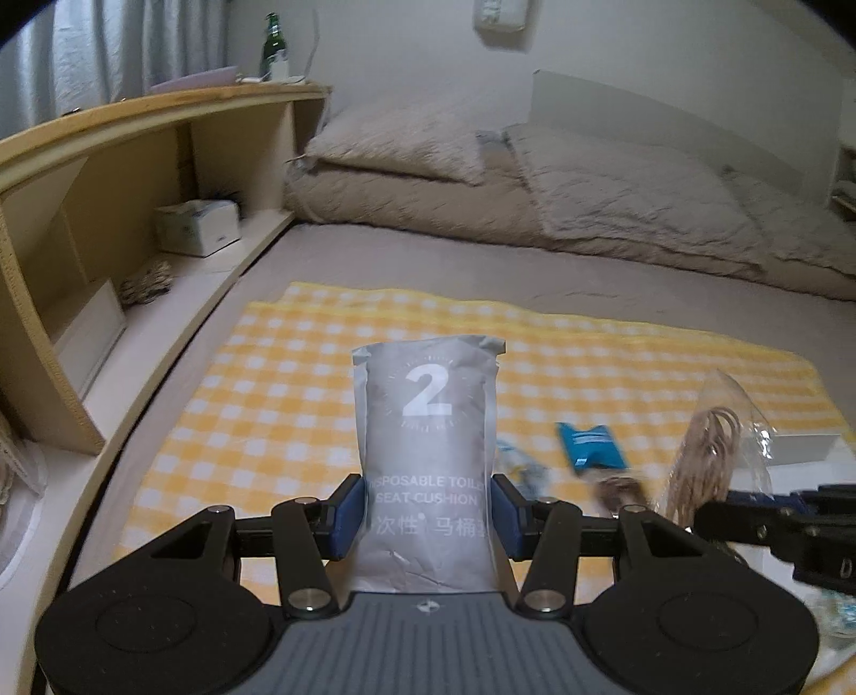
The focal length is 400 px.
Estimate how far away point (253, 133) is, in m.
0.658
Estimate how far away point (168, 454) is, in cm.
30.7
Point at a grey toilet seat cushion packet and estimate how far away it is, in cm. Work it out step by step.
Position in the image: (428, 449)
Opposite edges: (361, 464), (494, 464)
Size in pixels = 494 - 361 = 133 px
True size: about 5.2 cm
Distance = focal length * true size / size in pixels = 400 * 5.2 / 133 = 15.6 cm
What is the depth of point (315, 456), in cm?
33.9
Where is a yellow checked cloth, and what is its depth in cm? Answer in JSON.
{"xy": [300, 407], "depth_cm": 38.2}
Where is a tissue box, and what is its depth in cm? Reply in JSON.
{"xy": [198, 228], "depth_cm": 54.5}
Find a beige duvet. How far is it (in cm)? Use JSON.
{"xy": [589, 198], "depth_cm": 74.5}
